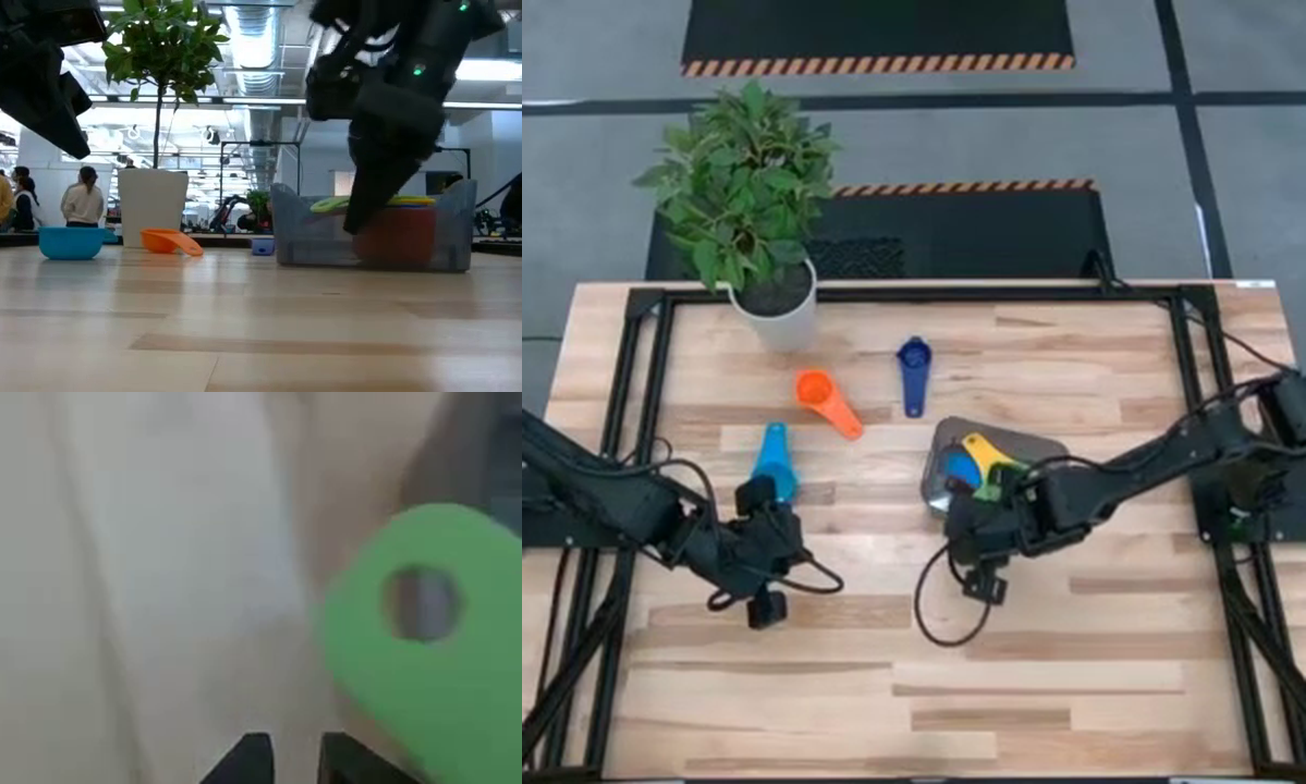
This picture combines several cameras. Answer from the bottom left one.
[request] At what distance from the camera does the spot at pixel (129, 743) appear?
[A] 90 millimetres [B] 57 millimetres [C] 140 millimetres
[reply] [C] 140 millimetres
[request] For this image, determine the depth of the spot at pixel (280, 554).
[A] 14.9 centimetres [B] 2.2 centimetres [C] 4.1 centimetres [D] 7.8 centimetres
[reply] [A] 14.9 centimetres
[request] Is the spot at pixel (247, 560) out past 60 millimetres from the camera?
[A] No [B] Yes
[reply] [B] Yes
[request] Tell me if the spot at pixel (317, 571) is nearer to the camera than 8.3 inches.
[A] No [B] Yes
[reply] [B] Yes
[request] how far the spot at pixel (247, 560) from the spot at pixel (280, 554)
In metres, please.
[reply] 0.007 metres
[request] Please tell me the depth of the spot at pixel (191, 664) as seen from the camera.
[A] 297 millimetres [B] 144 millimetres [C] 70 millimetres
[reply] [B] 144 millimetres
